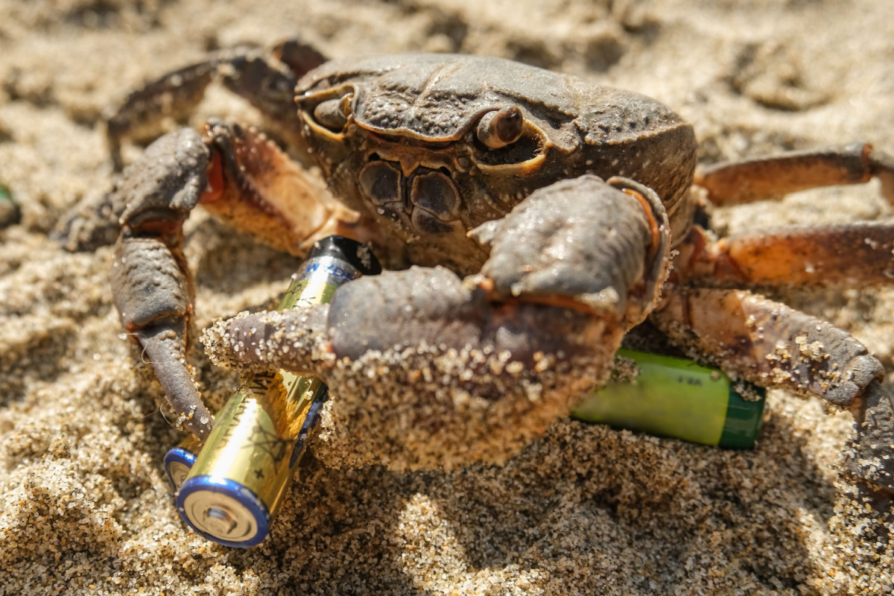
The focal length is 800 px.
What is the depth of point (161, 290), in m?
0.105
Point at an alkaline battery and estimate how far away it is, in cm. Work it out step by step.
Pixel: (265, 421)
Opposite edges: (211, 539), (349, 241)
Apparent size = √((349 - 211)² + (539 - 241)²) = 328 px
Physical size ≈ 3.7 cm
Depth = focal length · physical size / apparent size = 800 · 3.7 / 328 = 9.0 cm
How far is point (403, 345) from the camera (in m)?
0.081
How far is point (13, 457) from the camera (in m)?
0.107
